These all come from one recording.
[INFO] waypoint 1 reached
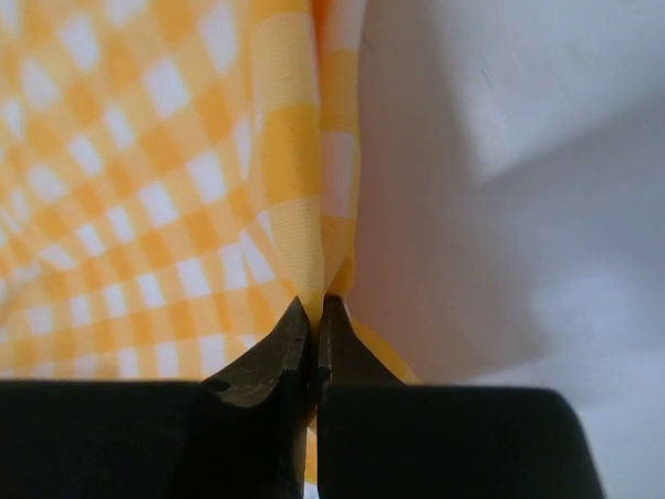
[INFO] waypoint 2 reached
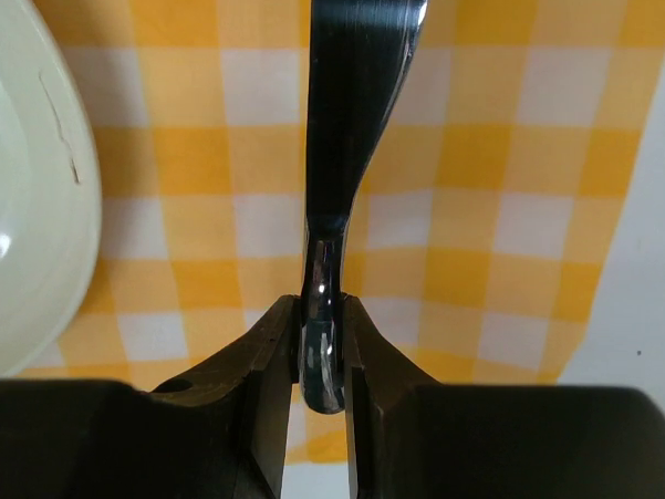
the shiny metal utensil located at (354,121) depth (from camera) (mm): 111
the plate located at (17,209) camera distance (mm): 151
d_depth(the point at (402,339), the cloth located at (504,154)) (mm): 40
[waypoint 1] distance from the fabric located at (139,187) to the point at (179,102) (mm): 57
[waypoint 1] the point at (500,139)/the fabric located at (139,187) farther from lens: fabric located at (139,187)
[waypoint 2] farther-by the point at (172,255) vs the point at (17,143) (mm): 29
